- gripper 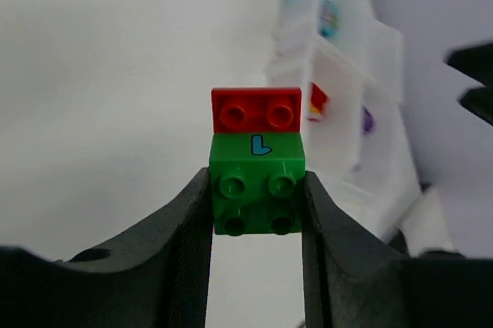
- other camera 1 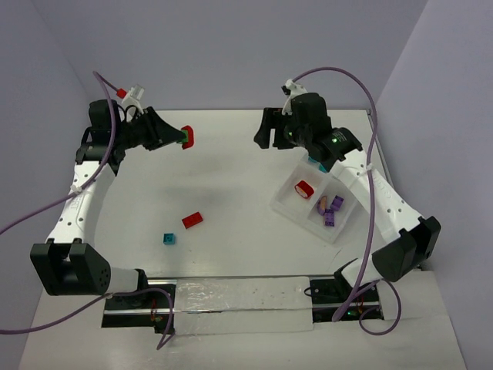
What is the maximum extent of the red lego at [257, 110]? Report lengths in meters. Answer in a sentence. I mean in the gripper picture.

That's around 0.032 metres.

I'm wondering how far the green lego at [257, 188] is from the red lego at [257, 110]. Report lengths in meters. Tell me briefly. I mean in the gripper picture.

Best guess: 0.036 metres.

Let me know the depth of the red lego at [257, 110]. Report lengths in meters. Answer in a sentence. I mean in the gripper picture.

It's 0.149 metres away.

